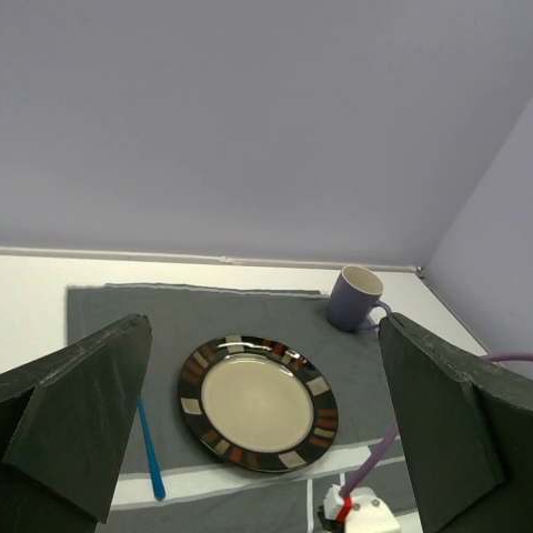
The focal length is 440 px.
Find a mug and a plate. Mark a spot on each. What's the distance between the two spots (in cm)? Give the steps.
Mug: at (356, 293), depth ≈ 74.6 cm
Plate: at (258, 404), depth ≈ 58.8 cm
Offset in the image plane ≈ 21.5 cm
Depth offset = 74.6 - 58.8 = 15.8 cm
Total distance = sqrt(offset in the image plane^2 + depth offset^2) = sqrt(21.5^2 + 15.8^2) = 26.7 cm
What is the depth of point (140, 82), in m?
0.619
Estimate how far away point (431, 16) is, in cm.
71.0
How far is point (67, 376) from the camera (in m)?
0.093
